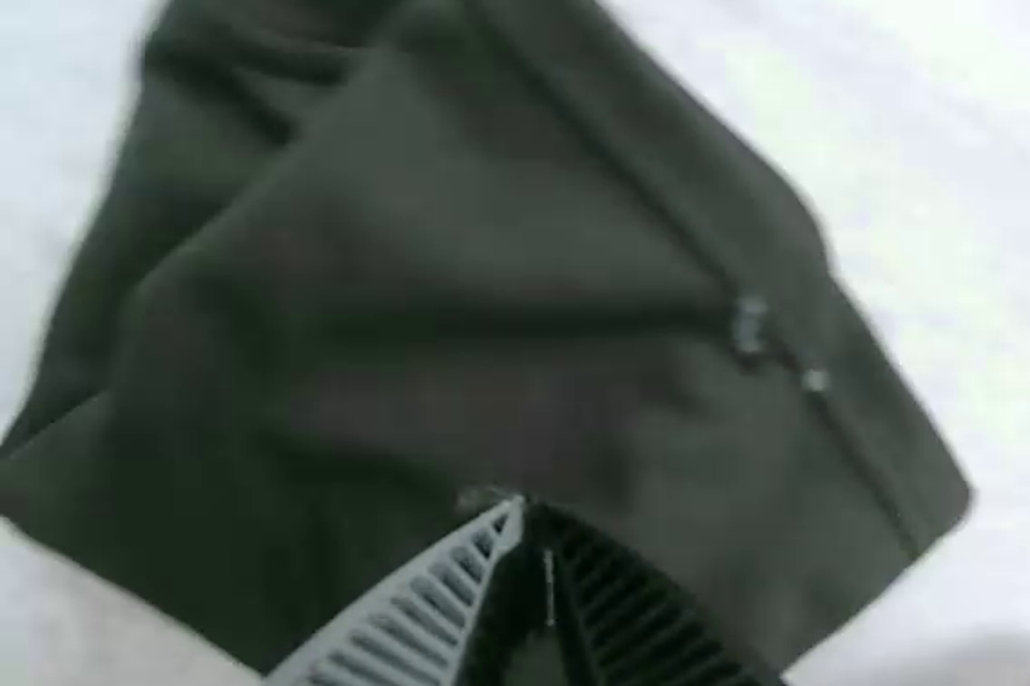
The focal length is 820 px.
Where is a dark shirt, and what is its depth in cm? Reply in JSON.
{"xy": [452, 265], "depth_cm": 17.0}
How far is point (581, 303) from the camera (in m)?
0.174
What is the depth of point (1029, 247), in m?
0.178
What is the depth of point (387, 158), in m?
0.168
